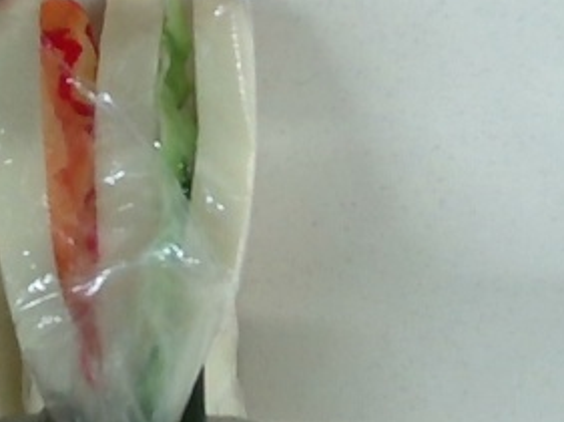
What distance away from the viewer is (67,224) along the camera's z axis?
13.3 centimetres

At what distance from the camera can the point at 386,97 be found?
175 millimetres

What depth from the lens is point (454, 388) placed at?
20.1 cm

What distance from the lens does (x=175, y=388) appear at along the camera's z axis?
4.97 inches

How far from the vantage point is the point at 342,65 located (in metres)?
0.172

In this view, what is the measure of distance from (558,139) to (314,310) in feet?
0.224

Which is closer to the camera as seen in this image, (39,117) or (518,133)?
(39,117)

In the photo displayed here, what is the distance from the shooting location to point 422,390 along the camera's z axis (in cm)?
20.1

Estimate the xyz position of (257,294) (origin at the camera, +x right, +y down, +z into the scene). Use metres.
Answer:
(-0.006, 0.020, 0.193)

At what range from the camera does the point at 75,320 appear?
5.02 inches

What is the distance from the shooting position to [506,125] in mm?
176

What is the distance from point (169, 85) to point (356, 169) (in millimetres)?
52

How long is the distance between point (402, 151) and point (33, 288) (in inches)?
3.49

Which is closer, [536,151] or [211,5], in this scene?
[211,5]

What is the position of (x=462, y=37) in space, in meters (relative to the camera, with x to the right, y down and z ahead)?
(0.039, -0.038, 0.170)

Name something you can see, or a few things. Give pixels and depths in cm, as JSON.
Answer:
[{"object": "sandwich", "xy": [121, 224], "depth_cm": 13.4}]

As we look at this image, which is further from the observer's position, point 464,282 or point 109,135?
point 464,282

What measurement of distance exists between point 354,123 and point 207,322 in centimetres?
6.5
